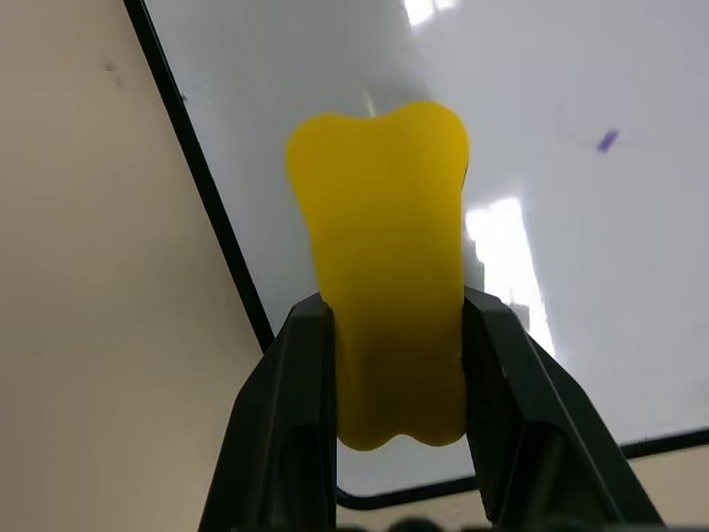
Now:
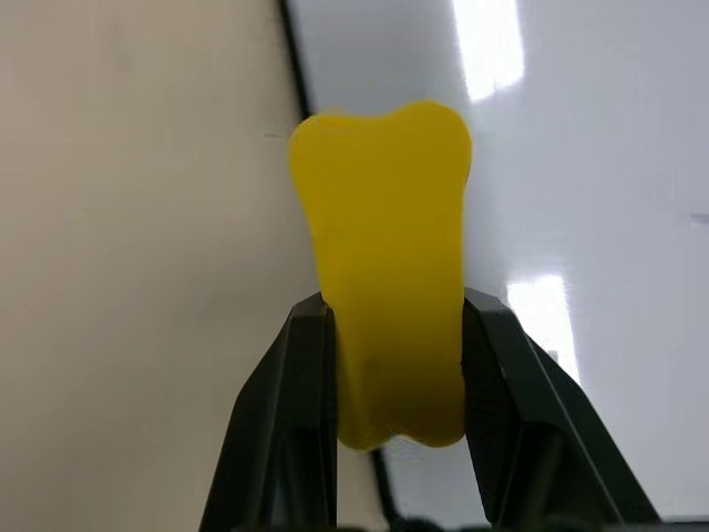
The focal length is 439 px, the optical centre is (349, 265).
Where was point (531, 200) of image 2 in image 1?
hidden
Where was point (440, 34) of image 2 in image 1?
out of view
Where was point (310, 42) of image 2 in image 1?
out of view
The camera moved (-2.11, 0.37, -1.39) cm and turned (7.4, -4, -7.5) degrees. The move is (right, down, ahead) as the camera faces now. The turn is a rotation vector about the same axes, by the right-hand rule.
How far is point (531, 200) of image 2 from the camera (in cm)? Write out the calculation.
In image 1: hidden, so can't triangulate
Depth ≈ 11.3 cm
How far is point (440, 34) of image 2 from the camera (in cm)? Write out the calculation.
In image 1: out of view, so can't triangulate
Depth ≈ 11.0 cm
